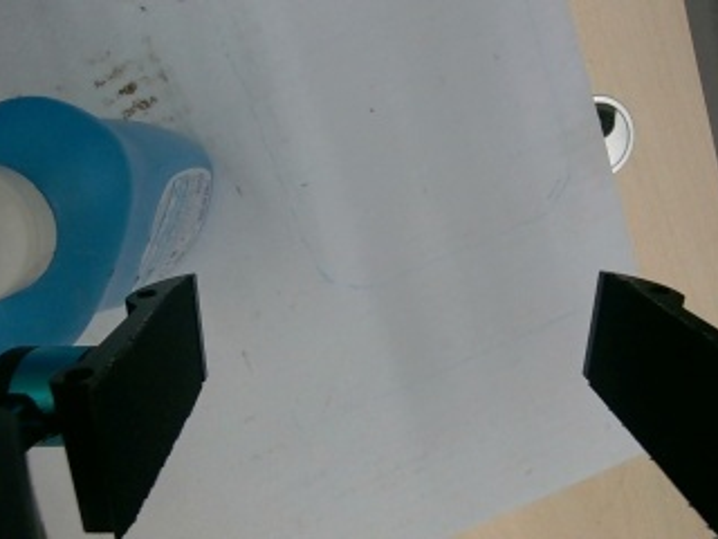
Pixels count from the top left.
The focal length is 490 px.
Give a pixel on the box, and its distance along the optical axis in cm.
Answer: Can't see any box.
